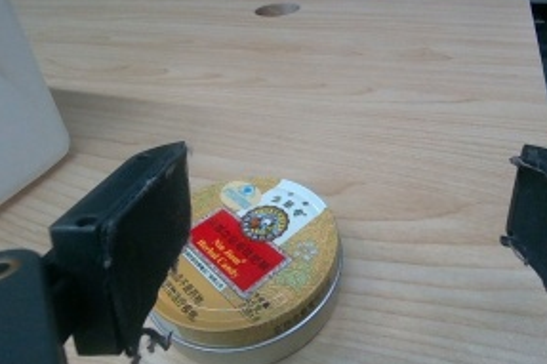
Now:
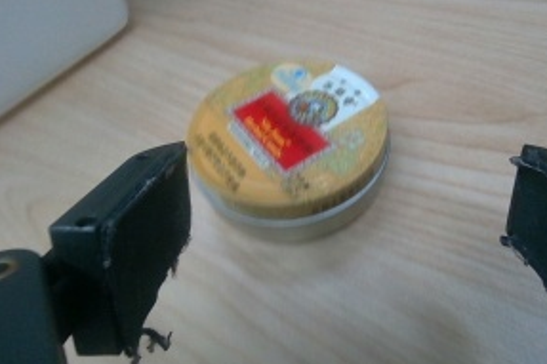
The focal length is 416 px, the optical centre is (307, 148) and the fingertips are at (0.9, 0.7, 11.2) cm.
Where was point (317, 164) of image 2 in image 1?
[274, 280]
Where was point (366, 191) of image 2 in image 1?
[326, 301]
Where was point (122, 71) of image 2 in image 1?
[63, 201]
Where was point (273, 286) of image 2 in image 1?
out of view
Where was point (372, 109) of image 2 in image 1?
[321, 218]
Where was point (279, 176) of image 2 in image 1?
[237, 298]
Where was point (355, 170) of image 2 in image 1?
[313, 282]
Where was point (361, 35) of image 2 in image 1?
[301, 145]
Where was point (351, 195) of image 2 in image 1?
[312, 308]
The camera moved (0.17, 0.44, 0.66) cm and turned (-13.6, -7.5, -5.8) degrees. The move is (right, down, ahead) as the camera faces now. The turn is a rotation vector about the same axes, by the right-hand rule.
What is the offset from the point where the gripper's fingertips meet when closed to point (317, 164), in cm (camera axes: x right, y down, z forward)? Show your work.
Same point in image 1: (274, 280)
Lens distortion: small
With the camera's turn undone = (274, 280) rotated by (13.6, 7.5, 5.8) degrees = (321, 176)
Disparity in y = 176 - 164 = 12 px
Pixels from centre = 176 - 148 = 28 px
Depth = (focal length * move down - pixels from centre * move ahead) / disparity = (416 * 0.44 - 28 * 0.66) / 12 = (183.04 - 18.48) / 12 = 164.56 / 12 = 13.7 cm
Right of the camera = (x - centre x) * depth / focal length = (317 - 307) * 13.7 / 416 = 0.3 cm
Down from the camera = (y - centre y) * depth / focal length = (164 - 148) * 13.7 / 416 = 0.5 cm
Offset = (right, down, depth) - fingertips = (0.3, 0.5, 13.7) - (0.9, 0.7, 11.2) = (-0.6, -0.2, 2.5) cm
If I closed now, would that point be between the fingertips? no
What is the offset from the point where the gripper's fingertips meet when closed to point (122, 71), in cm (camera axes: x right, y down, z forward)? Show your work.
Same point in image 1: (63, 201)
Lens distortion: small, but the point shifts too little to triangulate reliably
Depth by eye ~ 21.4 cm
Right of the camera = (x - centre x) * depth / focal length = (122 - 307) * 21.4 / 416 = -9.5 cm
Down from the camera = (y - centre y) * depth / focal length = (71 - 148) * 21.4 / 416 = -4.0 cm
Offset = (right, down, depth) - fingertips = (-9.5, -4.0, 21.4) - (0.9, 0.7, 11.2) = (-10.4, -4.7, 10.2) cm
If I closed now, would that point be between the fingertips? no
